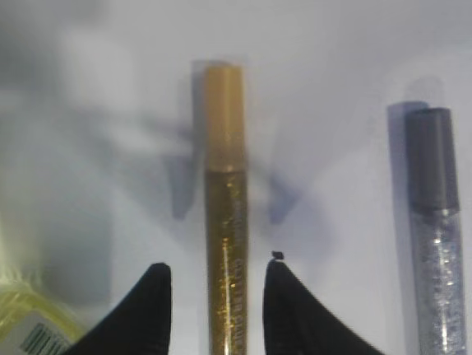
Name the side of the gold glitter glue pen at <226, 180> where the bottle at <16, 331> isn't, left or right.
Answer:
right
A puck slides from the bottle at <16, 331> horizontally toward the left border of the image. Will it go over the image's central vertical line?
Answer:
no
Scanning the image from left to right, is the gold glitter glue pen at <226, 180> passed before the tube at <432, 177>?
Answer:
yes
